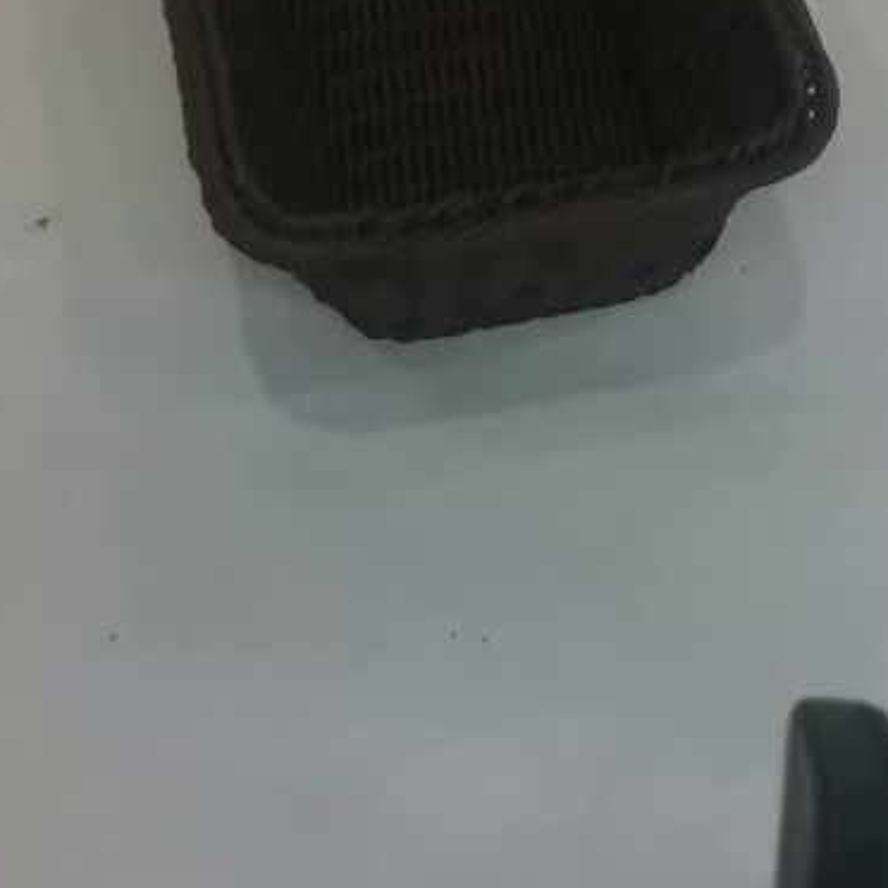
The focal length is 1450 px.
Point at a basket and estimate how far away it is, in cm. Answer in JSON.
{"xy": [492, 87], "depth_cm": 56.6}
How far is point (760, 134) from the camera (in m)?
0.428
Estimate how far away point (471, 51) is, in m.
0.575
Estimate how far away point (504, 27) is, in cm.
58.2
